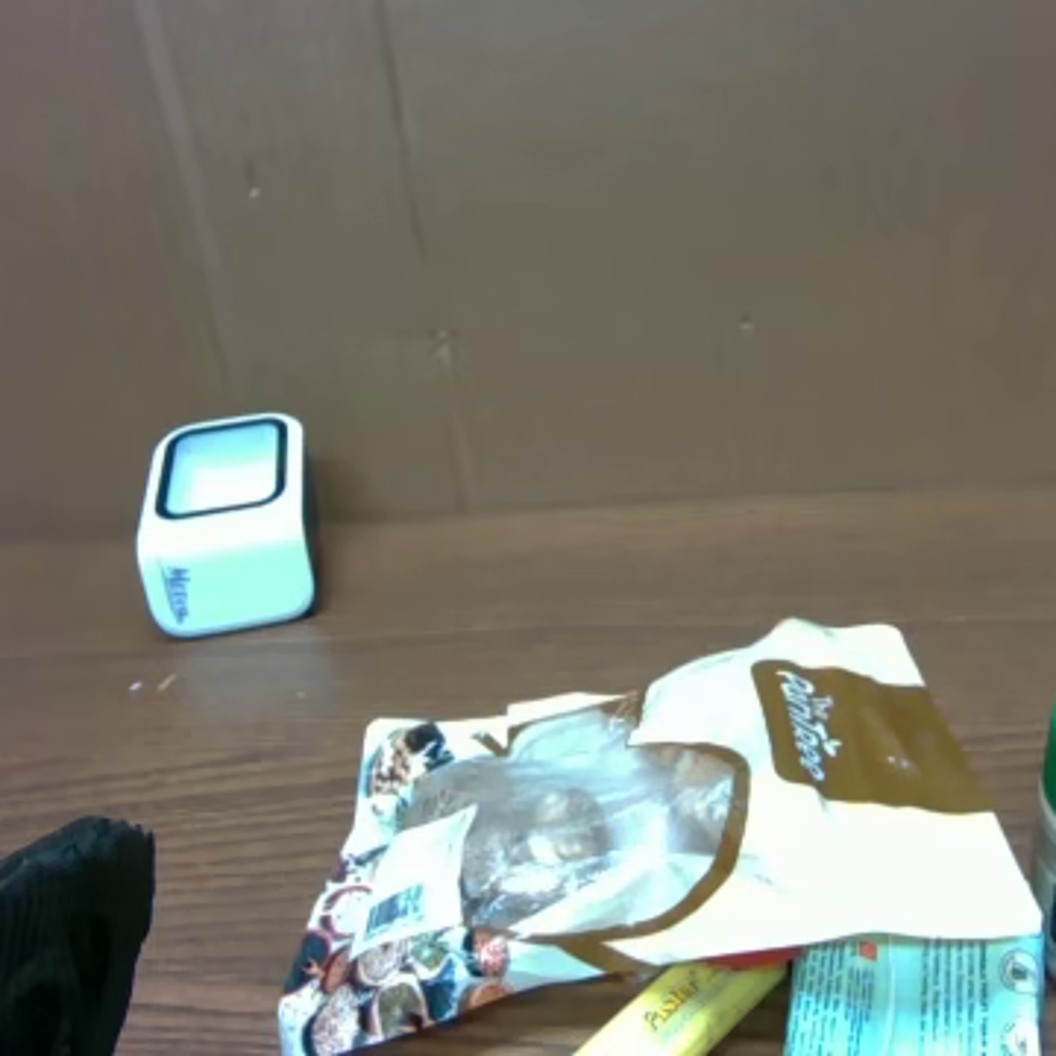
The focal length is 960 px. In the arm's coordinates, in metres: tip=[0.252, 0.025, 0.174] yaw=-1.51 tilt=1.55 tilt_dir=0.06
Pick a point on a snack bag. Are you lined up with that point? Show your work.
Snack bag: pixel (740, 811)
Spot straight below the gripper: below the image
Gap right in the image ≈ 0.026 m
Gap up in the image ≈ 0.140 m
Image right, in the arm's axes = (cos(yaw), sin(yaw)) = (cos(-1.51), sin(-1.51)) = (0.061, -0.998)
Image up, in the arm's axes = (-sin(yaw), cos(yaw)) = (0.998, 0.061)
Move = gap right × image right + gap up × image up = 0.026 × (0.061, -0.998) + 0.140 × (0.998, 0.061) = (0.141, -0.017) m
New position = tip + move = (0.252, 0.025) + (0.141, -0.017) = (0.393, 0.008) m
Distance to move = √(0.141² + (-0.017)²) = 0.142 m
Lined up (within 0.02 m)? 0.142 ≥ 0.02, so no
